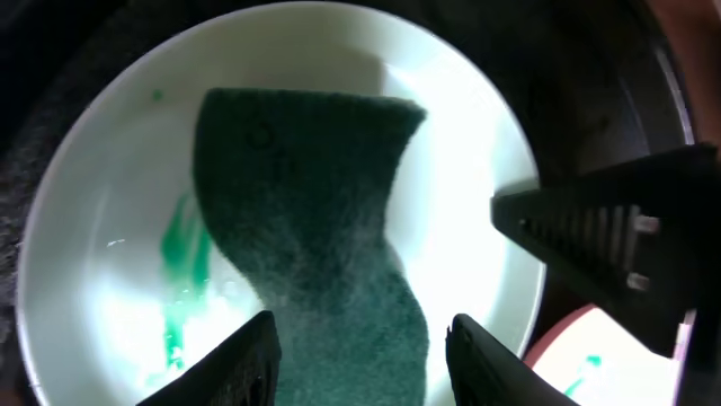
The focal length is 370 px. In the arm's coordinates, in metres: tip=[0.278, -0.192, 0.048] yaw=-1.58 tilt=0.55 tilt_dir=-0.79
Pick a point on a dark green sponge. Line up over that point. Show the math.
Dark green sponge: at (305, 227)
Spot straight below the gripper: (303, 277)
Gap right in the image ≈ 0.001 m
Gap up in the image ≈ 0.021 m
Image right, in the arm's axes = (cos(yaw), sin(yaw)) = (cos(-1.58), sin(-1.58)) = (-0.009, -1.000)
Image up, in the arm's axes = (-sin(yaw), cos(yaw)) = (1.000, -0.009)
Move = gap right × image right + gap up × image up = 0.001 × (-0.009, -1.000) + 0.021 × (1.000, -0.009) = (0.021, -0.001) m
Target = tip + move = (0.278, -0.192) + (0.021, -0.001) = (0.299, -0.193) m
Length of the move = √(0.021² + (-0.001)²) = 0.021 m
Lined up to begin with (within 0.02 m)? 0.021 ≥ 0.02, so no
